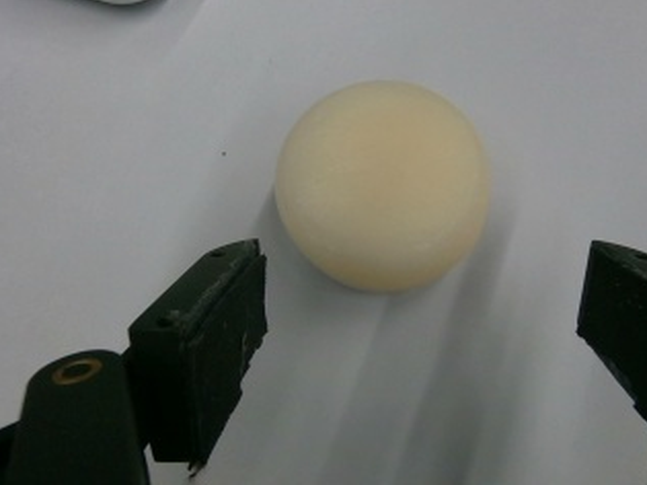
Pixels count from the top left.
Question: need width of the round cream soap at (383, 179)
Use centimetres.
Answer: ~6.2 centimetres

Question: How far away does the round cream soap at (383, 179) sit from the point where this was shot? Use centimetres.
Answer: ~12.6 centimetres

